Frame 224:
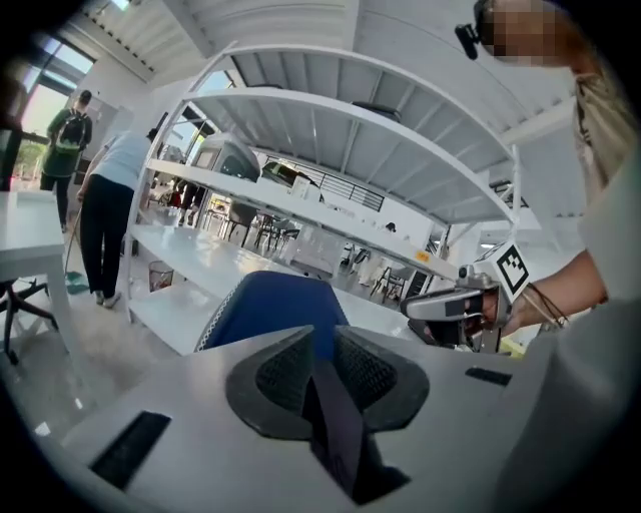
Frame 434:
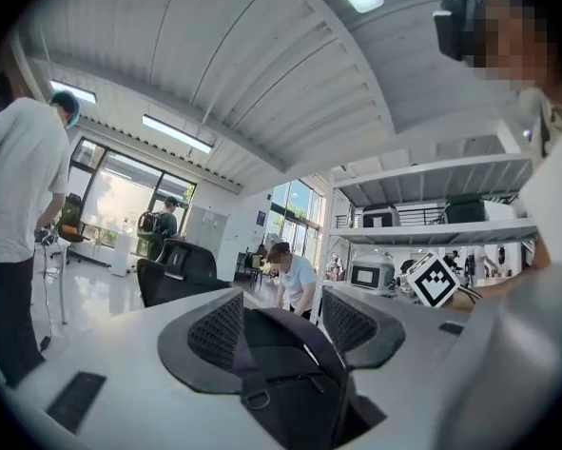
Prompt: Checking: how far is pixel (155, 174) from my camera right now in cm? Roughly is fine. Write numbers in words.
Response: Two hundred ninety centimetres

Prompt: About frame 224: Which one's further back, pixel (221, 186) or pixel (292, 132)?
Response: Pixel (292, 132)

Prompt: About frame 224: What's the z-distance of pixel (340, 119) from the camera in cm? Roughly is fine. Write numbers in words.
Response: Fifty centimetres

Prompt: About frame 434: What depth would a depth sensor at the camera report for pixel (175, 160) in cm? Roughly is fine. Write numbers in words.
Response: Two hundred ninety-six centimetres

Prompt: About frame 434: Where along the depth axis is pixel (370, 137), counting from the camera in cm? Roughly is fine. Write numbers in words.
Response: One hundred fifty-six centimetres

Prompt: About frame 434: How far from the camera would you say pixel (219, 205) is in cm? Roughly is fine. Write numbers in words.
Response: Three hundred eighty-three centimetres

